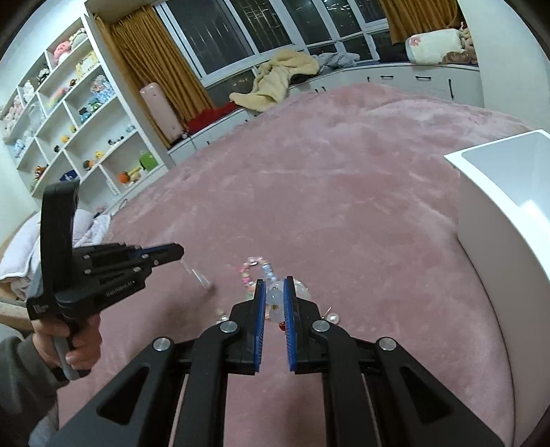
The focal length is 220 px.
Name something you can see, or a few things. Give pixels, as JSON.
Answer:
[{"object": "white box", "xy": [493, 214]}]

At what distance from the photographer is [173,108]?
5.214 ft

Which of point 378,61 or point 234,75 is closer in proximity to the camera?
point 378,61

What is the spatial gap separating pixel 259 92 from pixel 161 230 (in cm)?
157.9

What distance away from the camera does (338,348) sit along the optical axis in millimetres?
60

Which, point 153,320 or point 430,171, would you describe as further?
point 153,320

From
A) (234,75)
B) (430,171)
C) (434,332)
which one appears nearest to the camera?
(434,332)

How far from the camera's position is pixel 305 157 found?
15.67 inches

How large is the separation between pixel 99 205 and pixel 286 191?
1.594 meters

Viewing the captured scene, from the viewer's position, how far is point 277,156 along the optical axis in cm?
44.4

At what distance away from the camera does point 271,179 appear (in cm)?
38.9

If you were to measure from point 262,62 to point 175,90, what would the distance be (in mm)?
985

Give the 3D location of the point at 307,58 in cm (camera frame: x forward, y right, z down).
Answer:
(163.1, 31.5, -161.1)

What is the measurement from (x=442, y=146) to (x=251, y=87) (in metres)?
2.231

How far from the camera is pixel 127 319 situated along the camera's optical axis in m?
0.286

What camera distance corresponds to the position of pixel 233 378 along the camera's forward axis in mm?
164

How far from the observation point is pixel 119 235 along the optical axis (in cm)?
56.1

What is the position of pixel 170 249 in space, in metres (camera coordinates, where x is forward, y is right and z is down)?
(0.208, -0.111, 0.027)
